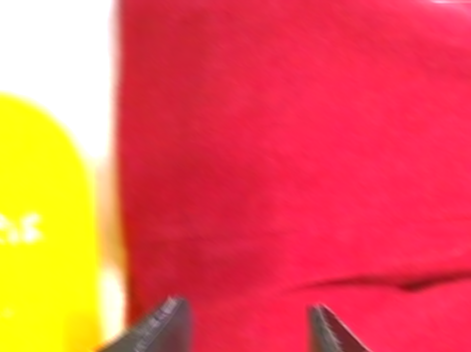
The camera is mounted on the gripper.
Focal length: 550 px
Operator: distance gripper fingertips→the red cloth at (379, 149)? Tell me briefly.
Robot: Approximately 0.094 m.
